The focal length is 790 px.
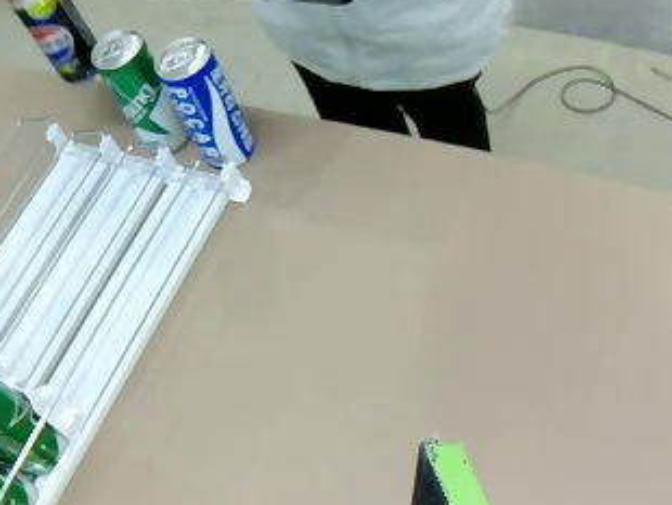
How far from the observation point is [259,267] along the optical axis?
0.71 meters

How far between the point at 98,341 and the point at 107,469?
5.00 inches

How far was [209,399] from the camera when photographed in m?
0.66

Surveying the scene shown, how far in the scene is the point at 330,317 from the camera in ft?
2.17

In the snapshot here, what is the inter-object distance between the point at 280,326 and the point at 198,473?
14.3 cm

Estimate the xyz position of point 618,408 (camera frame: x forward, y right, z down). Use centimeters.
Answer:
(53.4, 20.4, 11.0)

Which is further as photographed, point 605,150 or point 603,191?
point 605,150

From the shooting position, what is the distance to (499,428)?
0.56 meters

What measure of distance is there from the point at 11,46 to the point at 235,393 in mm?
2020

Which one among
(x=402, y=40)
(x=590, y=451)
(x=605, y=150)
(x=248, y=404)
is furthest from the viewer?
(x=605, y=150)

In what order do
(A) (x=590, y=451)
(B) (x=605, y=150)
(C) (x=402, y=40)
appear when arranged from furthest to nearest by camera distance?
(B) (x=605, y=150) > (C) (x=402, y=40) > (A) (x=590, y=451)

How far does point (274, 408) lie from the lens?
0.64 m

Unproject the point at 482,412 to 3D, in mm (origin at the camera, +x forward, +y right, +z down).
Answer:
(571, 110, 117)

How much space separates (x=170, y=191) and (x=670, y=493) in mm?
539

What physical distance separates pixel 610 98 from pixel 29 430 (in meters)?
1.51

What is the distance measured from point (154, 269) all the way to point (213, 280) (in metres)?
0.06

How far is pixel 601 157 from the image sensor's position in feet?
5.45

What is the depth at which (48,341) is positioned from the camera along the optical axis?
0.73 m

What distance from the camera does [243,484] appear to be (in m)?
0.61

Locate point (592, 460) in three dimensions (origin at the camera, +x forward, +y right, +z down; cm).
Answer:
(52.4, 18.3, 14.4)

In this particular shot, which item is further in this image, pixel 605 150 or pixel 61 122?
pixel 605 150

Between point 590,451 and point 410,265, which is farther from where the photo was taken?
point 410,265

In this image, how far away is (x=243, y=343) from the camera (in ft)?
2.22
